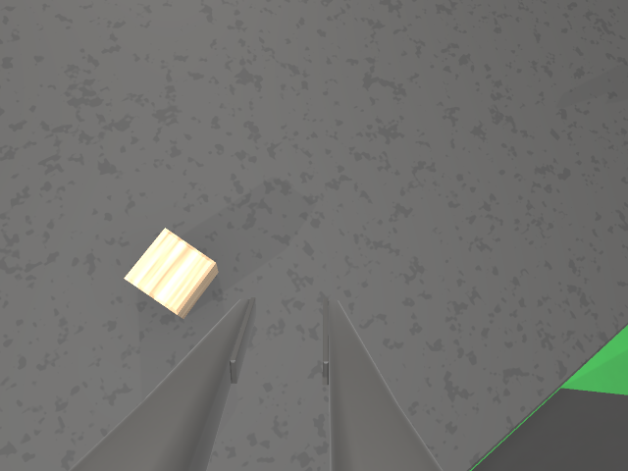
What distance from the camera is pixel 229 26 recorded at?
273 mm

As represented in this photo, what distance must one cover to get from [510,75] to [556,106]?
0.118ft

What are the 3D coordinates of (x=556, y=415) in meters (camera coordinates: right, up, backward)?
(0.484, -0.359, -0.917)

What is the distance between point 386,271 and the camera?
0.252 m

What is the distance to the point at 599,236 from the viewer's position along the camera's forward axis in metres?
0.279

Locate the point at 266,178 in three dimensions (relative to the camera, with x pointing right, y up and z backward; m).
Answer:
(-0.026, 0.032, -0.254)

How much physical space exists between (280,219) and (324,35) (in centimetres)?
12.1

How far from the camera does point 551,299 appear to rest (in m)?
0.263

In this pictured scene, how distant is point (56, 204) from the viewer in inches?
9.15

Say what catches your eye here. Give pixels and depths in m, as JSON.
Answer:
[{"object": "block", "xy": [173, 273], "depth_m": 0.205}]

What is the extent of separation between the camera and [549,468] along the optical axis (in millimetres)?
786

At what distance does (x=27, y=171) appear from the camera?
23.4 cm

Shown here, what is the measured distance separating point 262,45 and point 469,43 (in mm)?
134

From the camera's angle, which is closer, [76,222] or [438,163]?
[76,222]

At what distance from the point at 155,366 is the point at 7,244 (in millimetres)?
94

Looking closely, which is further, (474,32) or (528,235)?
(474,32)

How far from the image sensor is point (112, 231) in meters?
0.234
